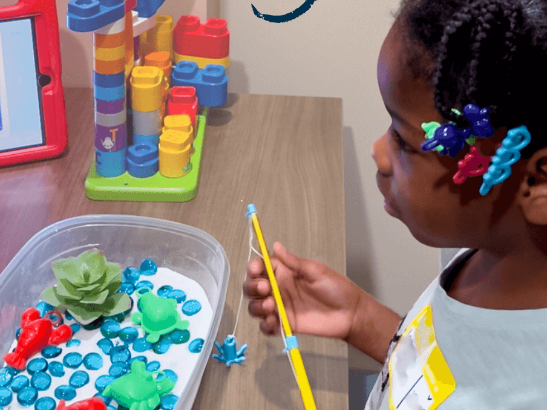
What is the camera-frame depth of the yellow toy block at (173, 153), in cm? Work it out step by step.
Edge pixels: (175, 129), (175, 177)
Physical size across the view: about 5.5 cm
Size in the image = 177 - 129 = 48 px
Focal length: about 710 px
Depth = focal length * physical size / size in the image = 710 * 5.5 / 48 = 81.4 cm
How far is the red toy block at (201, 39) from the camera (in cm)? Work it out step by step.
Edge pixels: (173, 36), (229, 36)
Physical size across the view: about 7.6 cm
Size in the image = 229 - 173 = 56 px
Depth = focal length * physical size / size in the image = 710 * 7.6 / 56 = 96.4 cm
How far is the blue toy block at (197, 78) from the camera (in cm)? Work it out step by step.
Edge pixels: (171, 83), (227, 83)
Physical size across the view: about 7.3 cm
Size in the image = 227 - 171 = 56 px
Depth = focal length * physical size / size in the image = 710 * 7.3 / 56 = 92.6 cm
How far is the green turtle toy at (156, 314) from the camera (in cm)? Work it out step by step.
Edge pixels: (144, 293), (169, 332)
Physical size across the view: about 4.1 cm
Size in the image = sqrt((169 - 144)^2 + (332 - 293)^2) = 46 px
Depth = focal length * physical size / size in the image = 710 * 4.1 / 46 = 63.3 cm
